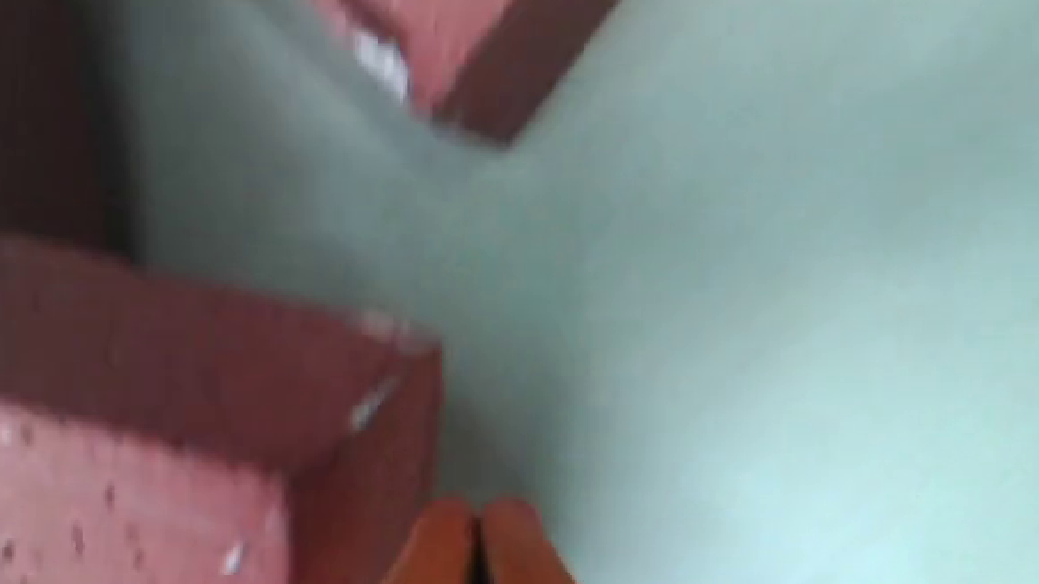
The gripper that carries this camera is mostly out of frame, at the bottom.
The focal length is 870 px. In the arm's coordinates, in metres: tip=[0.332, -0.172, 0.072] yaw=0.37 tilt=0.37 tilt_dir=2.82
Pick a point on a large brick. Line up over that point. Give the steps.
Large brick: at (164, 474)
Going straight down, the gripper lands at: (580, 431)
Gap right in the image ≈ -0.036 m
Gap up in the image ≈ 0.015 m, ignoring height (the point only appears below the landing spot because of the viewpoint)
Image right, in the arm's axes = (cos(yaw), sin(yaw)) = (cos(0.37), sin(0.37)) = (0.932, 0.362)
Image up, in the arm's axes = (-sin(yaw), cos(yaw)) = (-0.362, 0.932)
Move = gap right × image right + gap up × image up = -0.036 × (0.932, 0.362) + 0.015 × (-0.362, 0.932) = (-0.039, 0.001) m
New position = tip + move = (0.332, -0.172) + (-0.039, 0.001) = (0.293, -0.171) m
Length of the move = √((-0.039)² + 0.001²) = 0.039 m
Lined up to begin with (within 0.02 m)? 0.039 ≥ 0.02, so no
